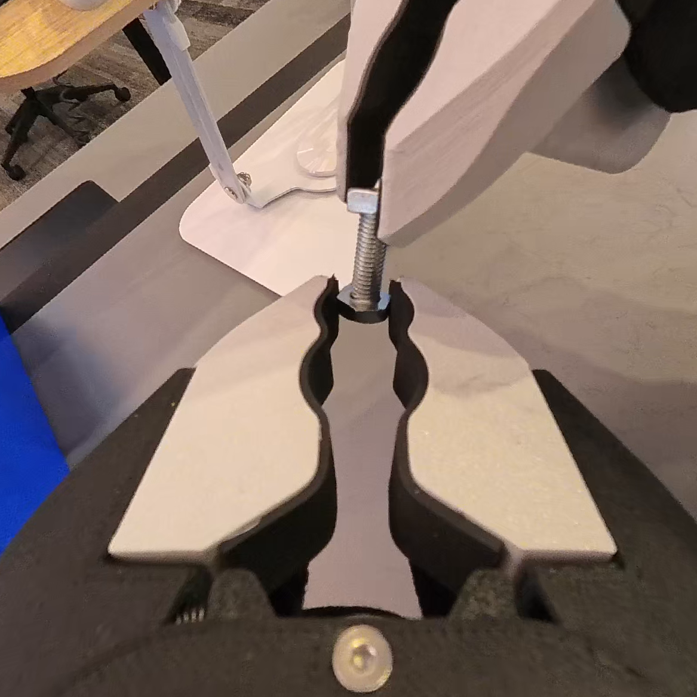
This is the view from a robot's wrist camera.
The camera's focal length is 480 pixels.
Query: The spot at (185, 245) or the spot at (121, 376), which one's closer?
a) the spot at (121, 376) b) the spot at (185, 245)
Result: a
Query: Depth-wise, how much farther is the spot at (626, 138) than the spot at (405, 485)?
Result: 1.1 in
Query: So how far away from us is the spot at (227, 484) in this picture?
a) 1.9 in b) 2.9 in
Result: b
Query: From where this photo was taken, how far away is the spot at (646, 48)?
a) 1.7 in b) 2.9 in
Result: b
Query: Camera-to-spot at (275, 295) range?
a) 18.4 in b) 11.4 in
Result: b
